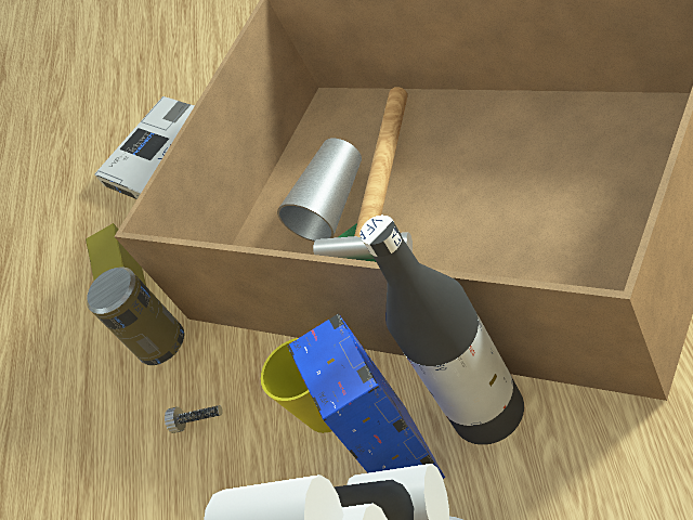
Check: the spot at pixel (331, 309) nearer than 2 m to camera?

yes

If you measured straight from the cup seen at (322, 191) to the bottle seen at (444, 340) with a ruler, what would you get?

about 0.40 m

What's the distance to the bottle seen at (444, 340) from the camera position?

about 0.94 m

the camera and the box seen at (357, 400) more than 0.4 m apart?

yes

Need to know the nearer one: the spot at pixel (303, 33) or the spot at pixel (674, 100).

the spot at pixel (674, 100)

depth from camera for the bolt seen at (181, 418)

about 1.23 m

